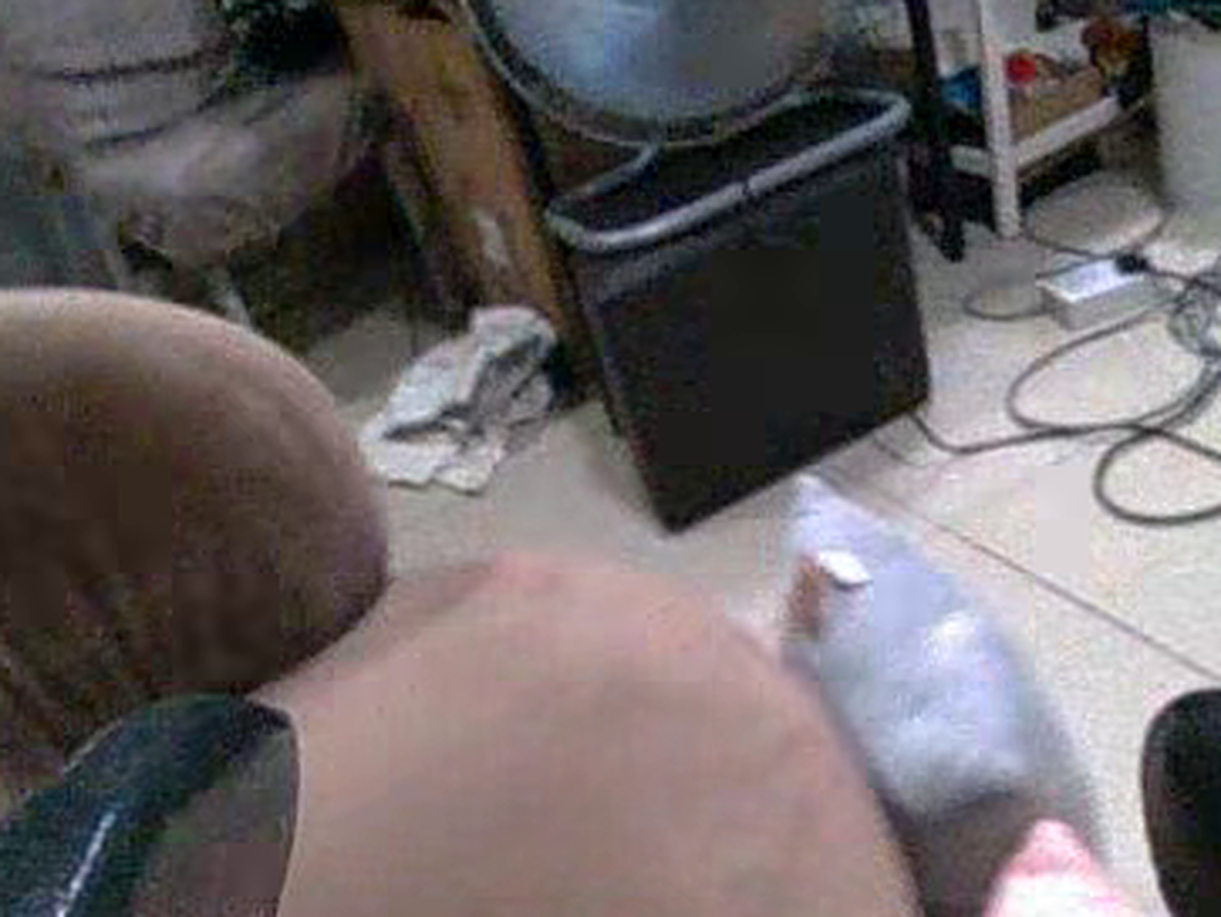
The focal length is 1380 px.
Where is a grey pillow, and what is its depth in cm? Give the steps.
Pixel: (929, 692)
Opposite edges: (857, 752), (1031, 671)
Span in pixels = √((1031 − 857)² + (752 − 671)²) = 192 px
Physical span ≈ 10.2 cm
Distance from the camera = focal length × physical span ÷ span in pixels = 1380 × 10.2 ÷ 192 = 73.3 cm
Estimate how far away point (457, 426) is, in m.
1.837
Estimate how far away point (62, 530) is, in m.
0.806
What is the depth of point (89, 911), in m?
0.070
